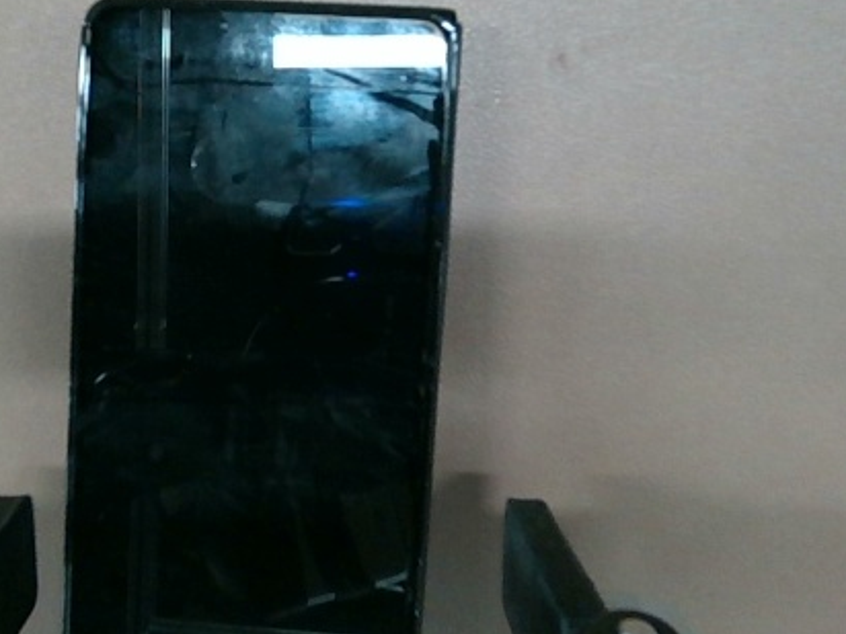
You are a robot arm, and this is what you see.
- gripper-frame vertical shift to the black phone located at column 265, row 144: Up 3.0 inches.
